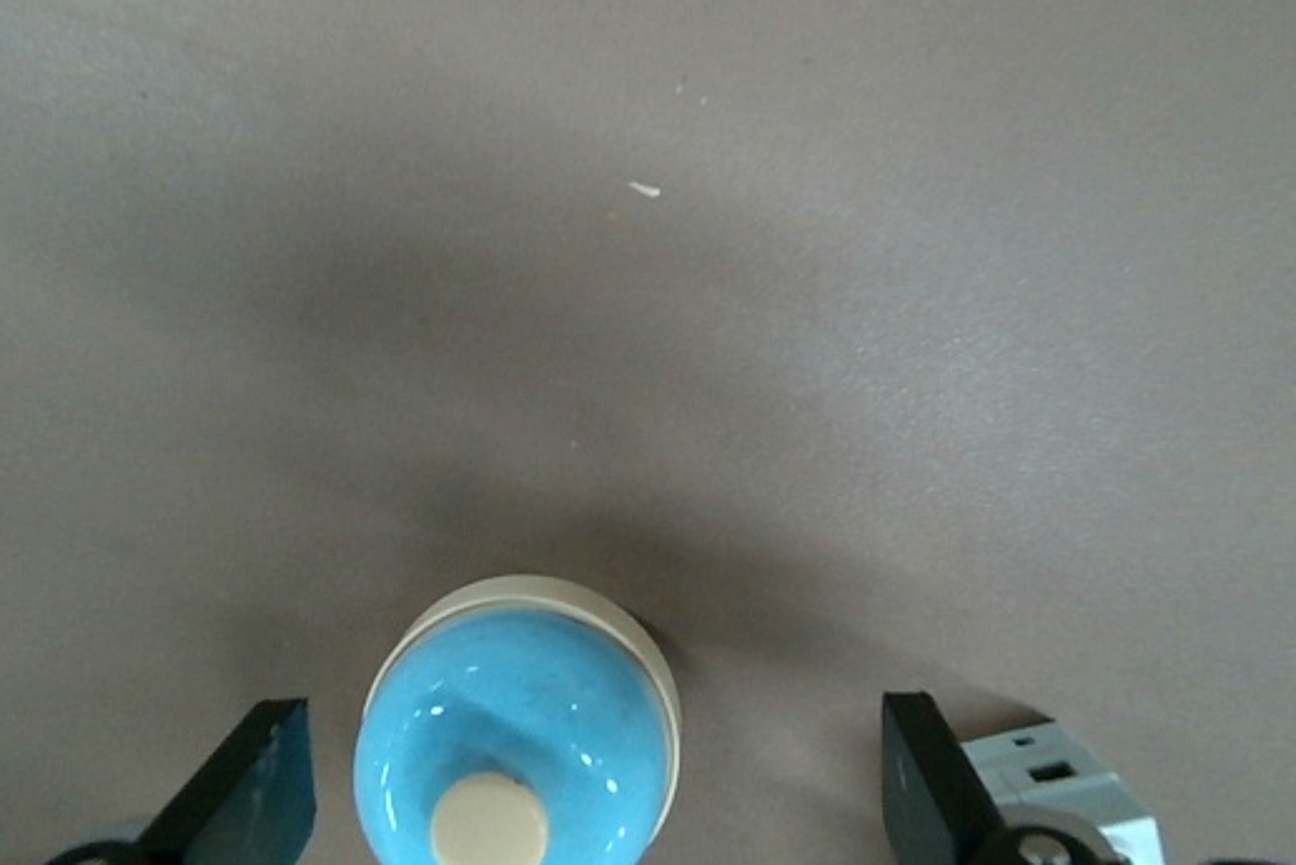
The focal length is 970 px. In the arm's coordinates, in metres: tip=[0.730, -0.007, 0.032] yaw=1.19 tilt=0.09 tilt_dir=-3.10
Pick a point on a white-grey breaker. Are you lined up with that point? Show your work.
White-grey breaker: pixel (1059, 796)
Where the gripper would land: (600, 696)
Offset right in the image: about 0.079 m
Offset up in the image: about -0.018 m
Image right, in the arm's axes = (cos(yaw), sin(yaw)) = (cos(1.19), sin(1.19)) = (0.372, 0.928)
Image up, in the arm's axes = (-sin(yaw), cos(yaw)) = (-0.928, 0.372)
Move = offset right * image right + offset up * image up = 0.079 * (0.372, 0.928) + (-0.018) * (-0.928, 0.372) = (0.046, 0.067) m
Goal = tip + move = (0.730, -0.007) + (0.046, 0.067) = (0.776, 0.060) m
Distance to move = sqrt(0.046^2 + 0.067^2) = 0.081 m
Lined up (within 0.02 m)? 0.081 >= 0.02, so no
